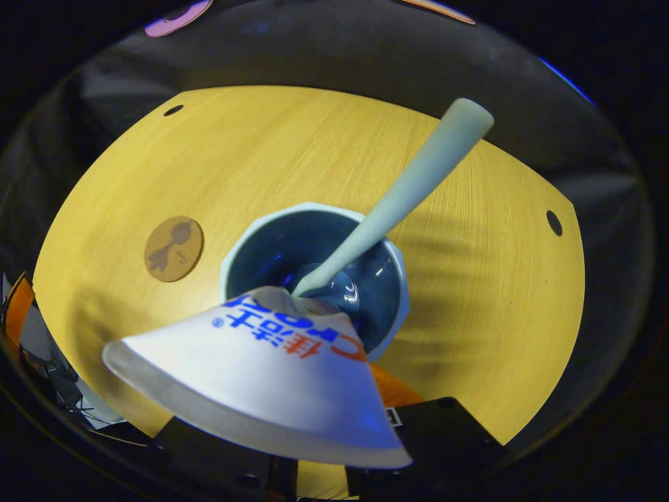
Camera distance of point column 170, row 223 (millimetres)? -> approx. 207 mm
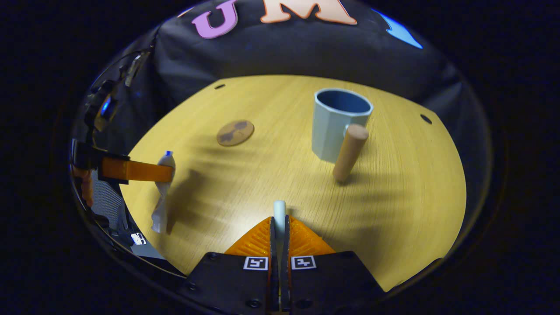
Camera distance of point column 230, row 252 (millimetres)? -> approx. 71 mm
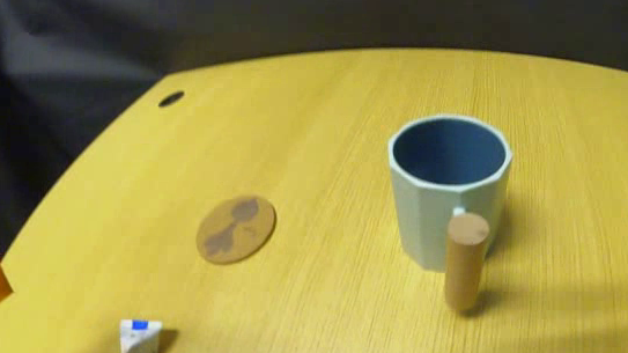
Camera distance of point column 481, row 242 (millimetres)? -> approx. 164 mm
